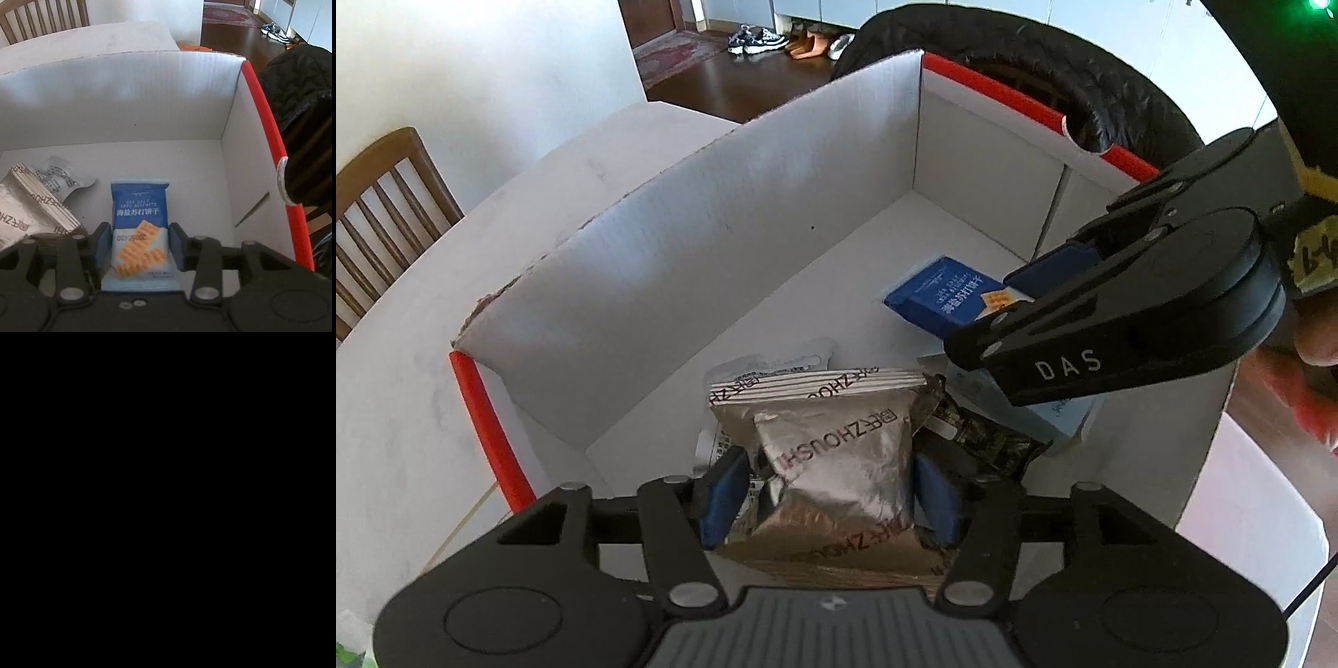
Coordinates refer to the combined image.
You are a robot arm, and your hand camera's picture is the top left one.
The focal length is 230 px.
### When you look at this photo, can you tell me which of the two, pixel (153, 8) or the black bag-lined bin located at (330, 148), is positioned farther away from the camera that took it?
pixel (153, 8)

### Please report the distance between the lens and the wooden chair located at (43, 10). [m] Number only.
0.786

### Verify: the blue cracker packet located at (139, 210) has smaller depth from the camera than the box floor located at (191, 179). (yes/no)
yes

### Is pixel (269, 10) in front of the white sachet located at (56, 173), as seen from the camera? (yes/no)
no

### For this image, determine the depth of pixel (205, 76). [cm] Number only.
17.4

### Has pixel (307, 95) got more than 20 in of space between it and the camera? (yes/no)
no

